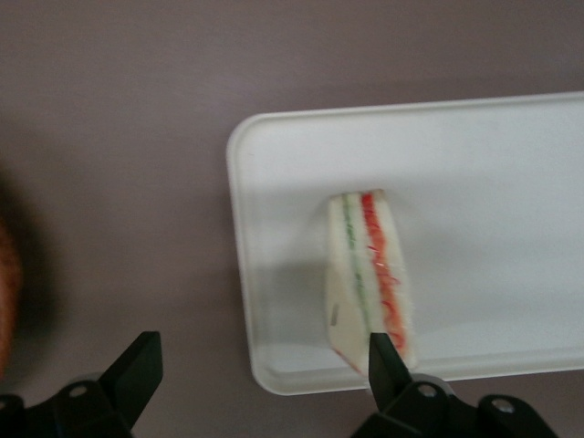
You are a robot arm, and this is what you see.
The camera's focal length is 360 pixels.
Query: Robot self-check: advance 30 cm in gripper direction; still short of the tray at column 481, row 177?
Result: nope
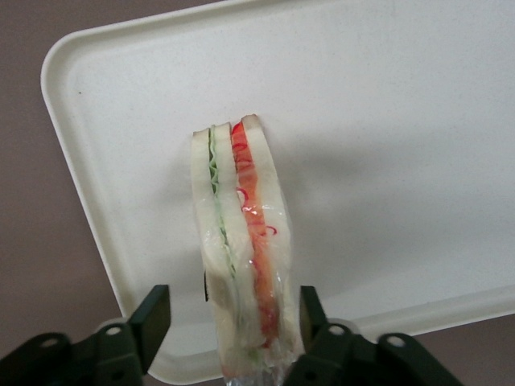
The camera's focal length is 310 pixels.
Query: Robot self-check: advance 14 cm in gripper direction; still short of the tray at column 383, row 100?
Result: nope
